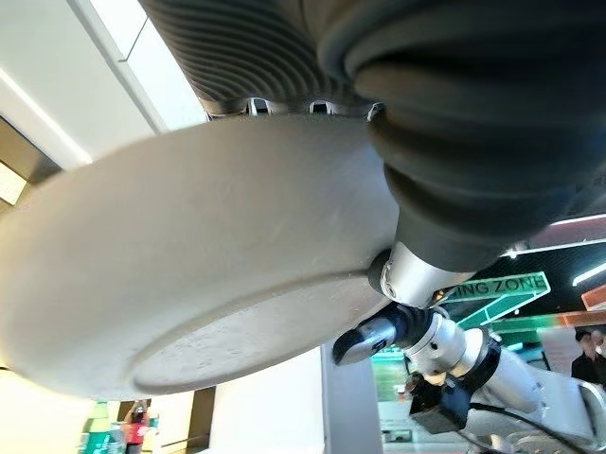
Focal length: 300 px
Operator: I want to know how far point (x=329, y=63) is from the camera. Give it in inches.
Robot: 2.8 inches
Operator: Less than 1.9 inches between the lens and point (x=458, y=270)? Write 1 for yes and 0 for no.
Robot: 0
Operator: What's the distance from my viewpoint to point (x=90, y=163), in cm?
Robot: 9.0 centimeters
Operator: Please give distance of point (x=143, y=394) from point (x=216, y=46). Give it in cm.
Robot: 17.9 centimeters
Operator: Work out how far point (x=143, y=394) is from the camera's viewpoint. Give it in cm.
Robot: 17.0 centimeters
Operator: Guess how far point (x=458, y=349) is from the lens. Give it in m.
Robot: 0.340 meters
